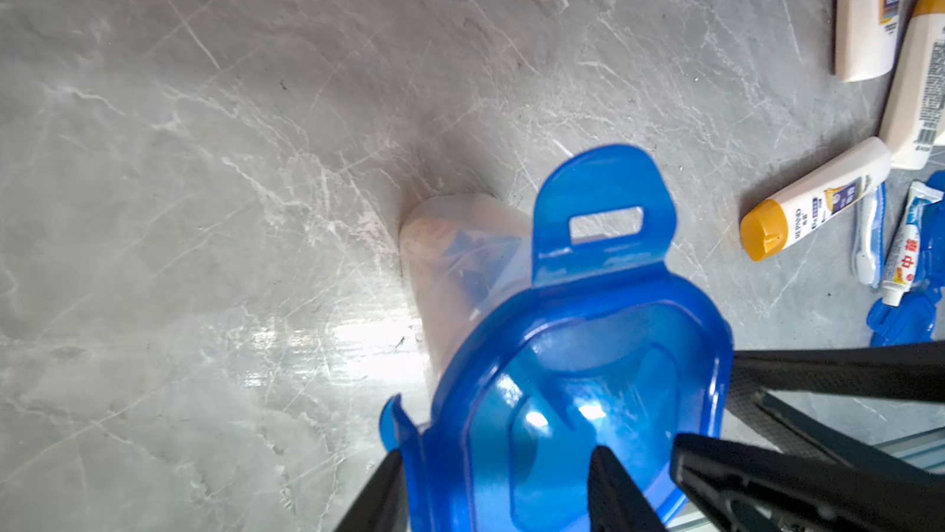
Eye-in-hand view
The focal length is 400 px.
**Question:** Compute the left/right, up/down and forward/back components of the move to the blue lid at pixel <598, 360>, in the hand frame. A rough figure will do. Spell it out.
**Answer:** twenty-one millimetres right; twenty-seven millimetres up; five millimetres forward

